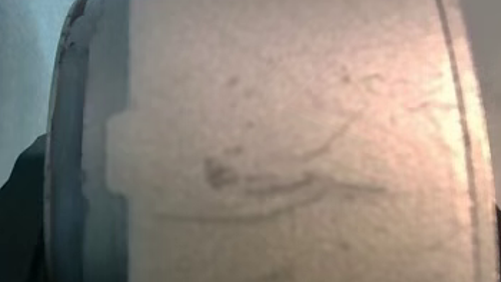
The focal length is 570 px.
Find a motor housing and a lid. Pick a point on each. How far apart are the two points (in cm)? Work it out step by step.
Motor housing: at (288, 172), depth ≈ 5.7 cm
Lid: at (75, 212), depth ≈ 6.5 cm
Gap in the image plane ≈ 2.4 cm
Depth gap = 6.5 - 5.7 = 0.8 cm
Straight-line distance = √(gap in the image plane² + depth gap²) = √(2.4² + 0.8²) = 2.5 cm
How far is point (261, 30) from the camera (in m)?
0.060
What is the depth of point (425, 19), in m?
0.062
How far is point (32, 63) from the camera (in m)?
0.173
